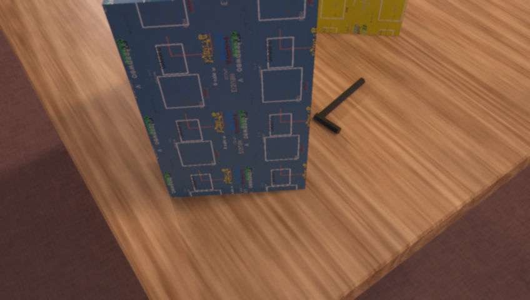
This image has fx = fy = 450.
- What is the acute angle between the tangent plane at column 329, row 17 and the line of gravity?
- 0 degrees
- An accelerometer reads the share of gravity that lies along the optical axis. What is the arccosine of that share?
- 39 degrees
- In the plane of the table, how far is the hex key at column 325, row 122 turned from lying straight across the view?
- 46 degrees
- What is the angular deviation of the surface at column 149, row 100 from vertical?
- 0 degrees
